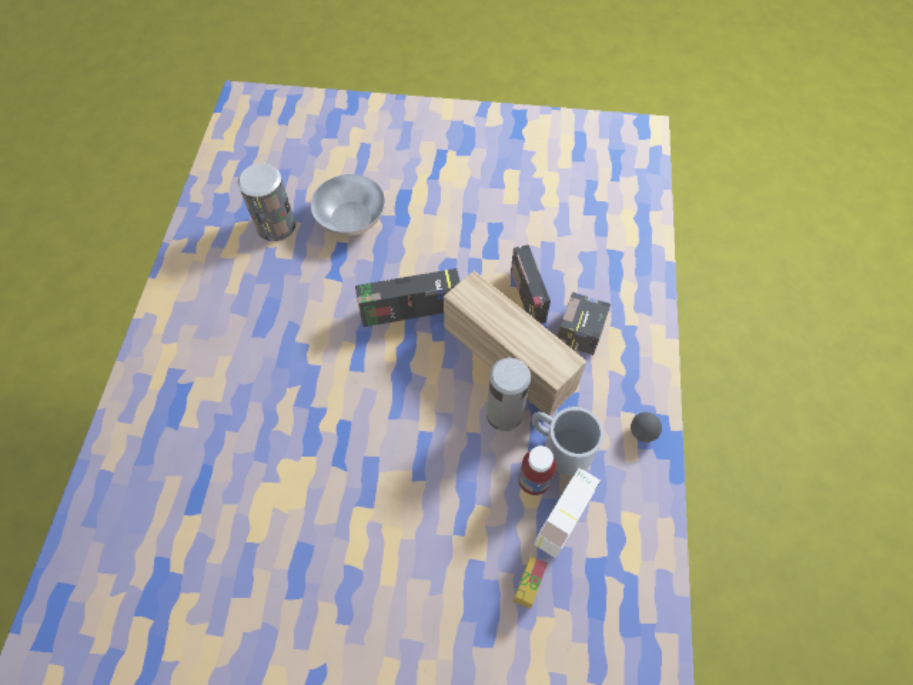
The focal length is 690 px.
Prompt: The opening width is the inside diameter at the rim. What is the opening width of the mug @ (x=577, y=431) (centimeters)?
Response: 6cm

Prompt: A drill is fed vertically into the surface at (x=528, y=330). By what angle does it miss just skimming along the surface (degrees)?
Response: 90 deg

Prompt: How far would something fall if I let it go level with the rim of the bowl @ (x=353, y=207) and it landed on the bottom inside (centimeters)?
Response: 4cm

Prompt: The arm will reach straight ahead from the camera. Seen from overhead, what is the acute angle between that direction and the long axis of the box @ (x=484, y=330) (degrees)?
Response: 45 deg

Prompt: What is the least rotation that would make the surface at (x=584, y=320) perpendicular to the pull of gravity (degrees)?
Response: 0 deg

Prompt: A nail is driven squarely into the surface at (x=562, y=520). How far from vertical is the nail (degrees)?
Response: 0 deg

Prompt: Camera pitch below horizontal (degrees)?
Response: 61 deg

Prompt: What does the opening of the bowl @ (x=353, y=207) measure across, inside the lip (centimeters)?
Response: 12cm

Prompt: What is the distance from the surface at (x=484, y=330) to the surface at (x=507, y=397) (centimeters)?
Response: 12cm

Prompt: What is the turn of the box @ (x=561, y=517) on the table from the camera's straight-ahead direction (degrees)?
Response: 34 deg

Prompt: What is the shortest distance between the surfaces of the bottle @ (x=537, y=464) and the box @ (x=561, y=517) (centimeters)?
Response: 2cm

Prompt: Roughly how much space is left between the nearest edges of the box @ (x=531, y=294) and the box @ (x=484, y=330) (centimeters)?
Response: 3cm

